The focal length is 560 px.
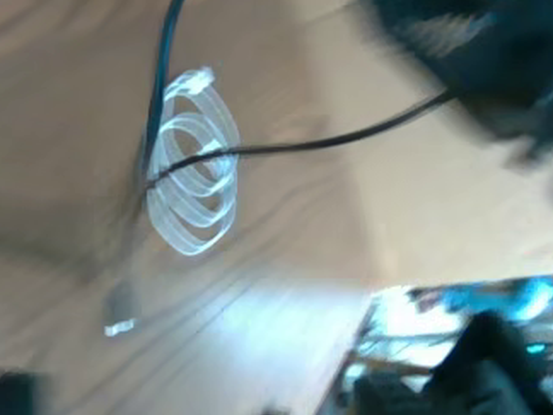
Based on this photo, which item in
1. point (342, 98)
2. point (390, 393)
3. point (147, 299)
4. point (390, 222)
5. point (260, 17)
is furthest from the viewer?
point (390, 222)

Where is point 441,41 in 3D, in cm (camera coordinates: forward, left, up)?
(21.7, -6.1, 6.2)

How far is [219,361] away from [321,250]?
9.99 inches

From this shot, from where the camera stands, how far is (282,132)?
0.682 metres

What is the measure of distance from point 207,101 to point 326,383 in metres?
0.361

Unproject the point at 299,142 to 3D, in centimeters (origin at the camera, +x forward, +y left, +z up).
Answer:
(71.4, -2.6, 8.2)

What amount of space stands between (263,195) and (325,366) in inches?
8.77

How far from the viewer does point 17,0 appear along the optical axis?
0.372 metres

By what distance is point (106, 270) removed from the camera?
1.332ft

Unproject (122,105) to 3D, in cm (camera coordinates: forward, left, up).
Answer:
(44.9, 12.9, 8.5)

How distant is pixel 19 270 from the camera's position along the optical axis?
0.342m

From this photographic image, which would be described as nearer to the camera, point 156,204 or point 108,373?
point 108,373

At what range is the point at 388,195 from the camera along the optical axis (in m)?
0.801

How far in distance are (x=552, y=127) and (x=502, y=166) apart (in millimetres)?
546

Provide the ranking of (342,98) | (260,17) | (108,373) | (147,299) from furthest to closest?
(342,98) → (260,17) → (147,299) → (108,373)

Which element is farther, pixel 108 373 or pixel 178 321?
pixel 178 321

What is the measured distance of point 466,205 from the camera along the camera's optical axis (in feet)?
2.511

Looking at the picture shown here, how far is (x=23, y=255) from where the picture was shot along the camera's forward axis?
1.134ft

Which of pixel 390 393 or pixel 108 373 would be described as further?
pixel 108 373

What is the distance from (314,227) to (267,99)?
6.78 inches

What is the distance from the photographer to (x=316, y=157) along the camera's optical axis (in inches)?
29.65

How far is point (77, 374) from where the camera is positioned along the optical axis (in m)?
0.368

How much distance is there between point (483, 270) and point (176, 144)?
1.611 ft
